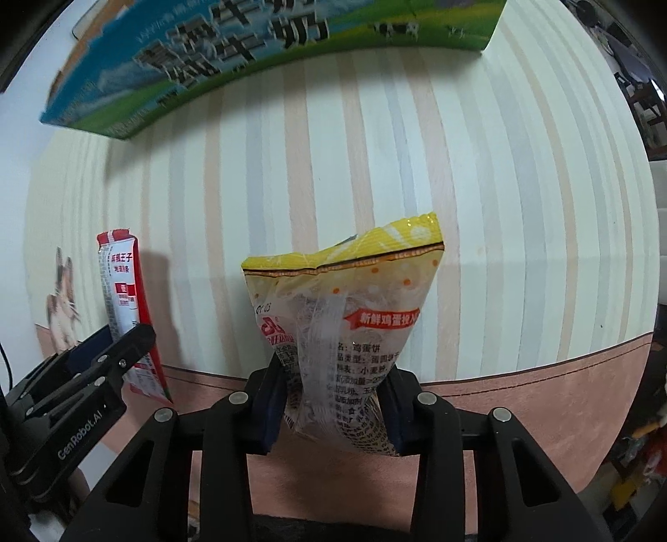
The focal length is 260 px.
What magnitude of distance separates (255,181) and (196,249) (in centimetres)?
5.9

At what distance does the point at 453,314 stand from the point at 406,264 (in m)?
0.078

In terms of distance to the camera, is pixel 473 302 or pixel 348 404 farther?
pixel 473 302

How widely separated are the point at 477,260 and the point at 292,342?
100mm

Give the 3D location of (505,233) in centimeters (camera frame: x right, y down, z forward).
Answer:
(9.3, -2.7, 11.2)

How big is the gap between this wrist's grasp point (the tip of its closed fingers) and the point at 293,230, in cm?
6.8

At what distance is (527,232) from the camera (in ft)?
0.358

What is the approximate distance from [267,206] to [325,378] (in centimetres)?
9.8

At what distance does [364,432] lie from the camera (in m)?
0.090

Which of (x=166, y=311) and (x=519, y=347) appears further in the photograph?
(x=166, y=311)

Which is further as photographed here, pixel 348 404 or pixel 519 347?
pixel 519 347

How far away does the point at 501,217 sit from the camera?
0.366 ft

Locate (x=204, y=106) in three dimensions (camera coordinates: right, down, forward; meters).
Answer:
(-0.090, -0.127, 0.135)

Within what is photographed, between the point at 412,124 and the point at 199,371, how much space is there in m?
0.213

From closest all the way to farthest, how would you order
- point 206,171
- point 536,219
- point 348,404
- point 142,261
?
point 348,404 → point 536,219 → point 206,171 → point 142,261

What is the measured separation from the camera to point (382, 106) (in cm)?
11.4

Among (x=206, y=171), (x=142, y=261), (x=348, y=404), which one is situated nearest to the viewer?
(x=348, y=404)

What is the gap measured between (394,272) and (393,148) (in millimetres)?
86

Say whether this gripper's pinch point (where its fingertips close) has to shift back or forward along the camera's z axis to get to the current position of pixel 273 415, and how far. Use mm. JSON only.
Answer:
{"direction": "back", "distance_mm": 56}

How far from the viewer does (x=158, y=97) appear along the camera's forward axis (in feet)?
0.392

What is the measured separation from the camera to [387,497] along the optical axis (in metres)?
0.156

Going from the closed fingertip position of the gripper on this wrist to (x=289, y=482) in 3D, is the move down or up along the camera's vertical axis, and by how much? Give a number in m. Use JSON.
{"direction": "down", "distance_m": 0.135}

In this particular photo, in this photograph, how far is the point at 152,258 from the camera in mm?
161

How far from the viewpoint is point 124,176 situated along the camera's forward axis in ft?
0.528

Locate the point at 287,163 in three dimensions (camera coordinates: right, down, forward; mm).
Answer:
(-24, -66, 130)

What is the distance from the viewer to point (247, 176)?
13.5cm

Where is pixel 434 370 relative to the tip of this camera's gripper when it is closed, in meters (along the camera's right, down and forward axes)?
(0.057, 0.012, 0.003)
